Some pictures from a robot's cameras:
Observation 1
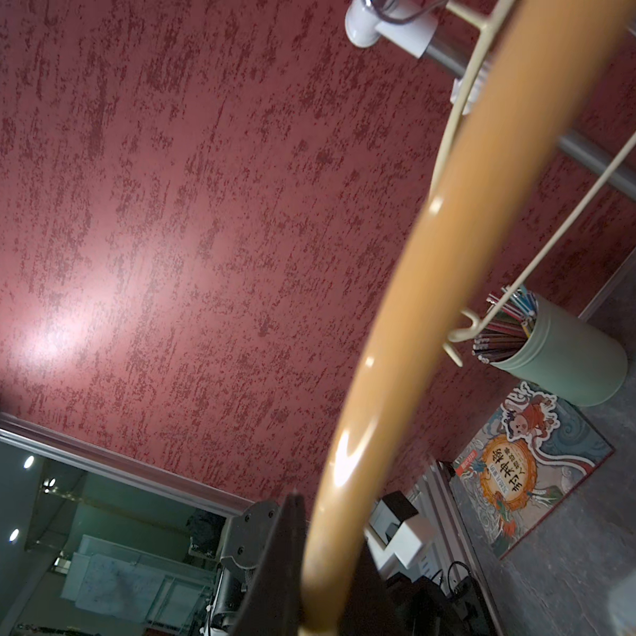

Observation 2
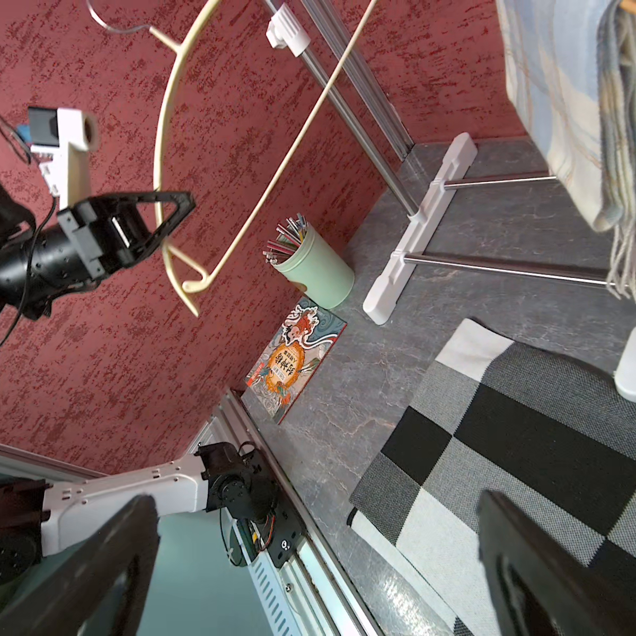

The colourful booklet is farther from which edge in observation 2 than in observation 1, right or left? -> right
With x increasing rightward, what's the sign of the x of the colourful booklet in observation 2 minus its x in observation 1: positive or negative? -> negative
